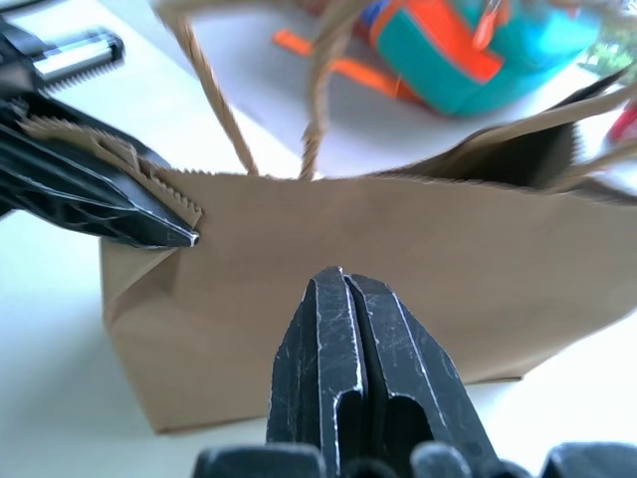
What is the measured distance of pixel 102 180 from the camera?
0.394ft

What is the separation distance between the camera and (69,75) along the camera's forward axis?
0.512ft

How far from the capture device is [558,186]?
126 mm

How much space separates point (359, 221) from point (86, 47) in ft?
0.46

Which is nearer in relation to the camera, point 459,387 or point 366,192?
point 459,387

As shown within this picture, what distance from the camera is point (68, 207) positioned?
124 mm

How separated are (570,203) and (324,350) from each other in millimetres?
105

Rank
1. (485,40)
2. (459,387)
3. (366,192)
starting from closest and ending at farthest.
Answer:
1. (459,387)
2. (366,192)
3. (485,40)

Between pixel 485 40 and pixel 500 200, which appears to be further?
pixel 485 40

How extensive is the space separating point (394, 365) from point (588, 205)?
105 millimetres

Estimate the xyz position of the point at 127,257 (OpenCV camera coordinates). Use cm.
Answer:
(-5.9, 0.6, 12.6)

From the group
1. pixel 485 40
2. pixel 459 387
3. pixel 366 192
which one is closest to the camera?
pixel 459 387

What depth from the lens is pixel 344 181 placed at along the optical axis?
0.365ft

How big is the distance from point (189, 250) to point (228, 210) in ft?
0.06

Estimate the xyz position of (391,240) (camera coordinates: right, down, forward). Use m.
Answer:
(0.024, 0.000, 0.120)

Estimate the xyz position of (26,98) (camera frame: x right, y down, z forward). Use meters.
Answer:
(-0.103, -0.051, 0.140)

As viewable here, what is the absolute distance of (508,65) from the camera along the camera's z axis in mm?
341

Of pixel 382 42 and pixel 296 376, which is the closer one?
pixel 296 376

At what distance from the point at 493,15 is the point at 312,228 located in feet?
0.97

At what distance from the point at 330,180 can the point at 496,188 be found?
0.05 metres

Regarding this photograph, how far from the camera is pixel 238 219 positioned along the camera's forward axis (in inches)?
4.93

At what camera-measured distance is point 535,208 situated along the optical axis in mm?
123

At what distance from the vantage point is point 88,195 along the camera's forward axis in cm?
12.0
